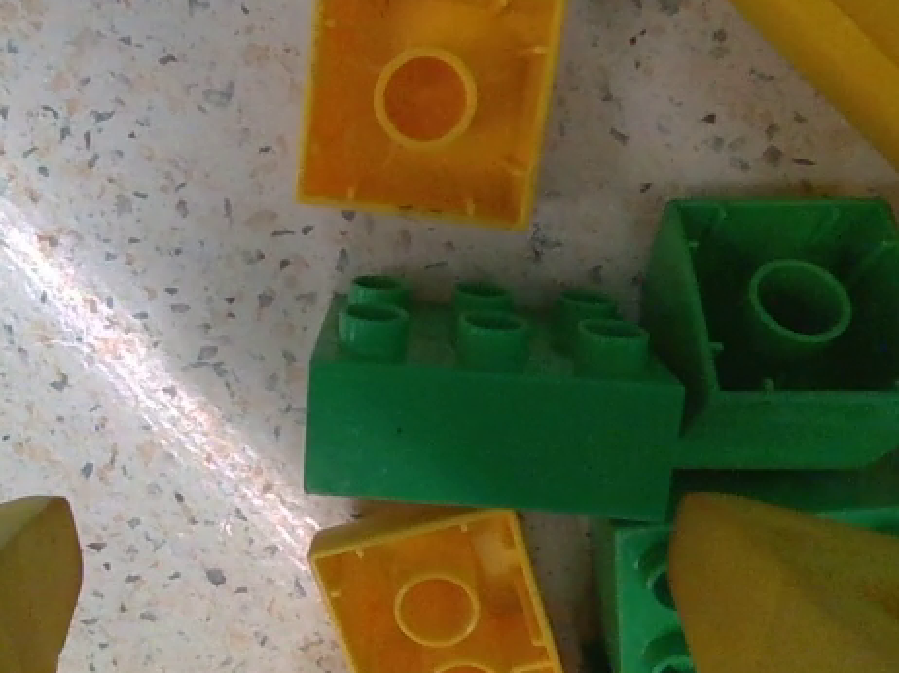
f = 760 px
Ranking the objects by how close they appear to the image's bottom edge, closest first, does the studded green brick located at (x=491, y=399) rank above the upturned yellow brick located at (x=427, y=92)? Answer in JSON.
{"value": "yes"}
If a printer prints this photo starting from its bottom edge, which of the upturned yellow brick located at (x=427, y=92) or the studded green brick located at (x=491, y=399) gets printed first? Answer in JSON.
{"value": "the studded green brick"}
